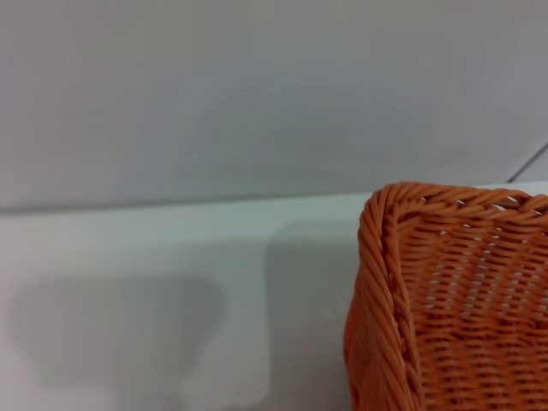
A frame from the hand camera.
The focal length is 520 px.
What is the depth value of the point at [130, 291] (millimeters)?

It's 292 mm away.

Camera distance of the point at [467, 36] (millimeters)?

Estimated at 252 mm.

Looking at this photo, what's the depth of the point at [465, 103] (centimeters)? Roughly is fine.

Depth: 30 cm.

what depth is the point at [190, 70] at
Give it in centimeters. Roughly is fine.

That's 23 cm.

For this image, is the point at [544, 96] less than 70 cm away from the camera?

yes

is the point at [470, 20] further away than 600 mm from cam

no

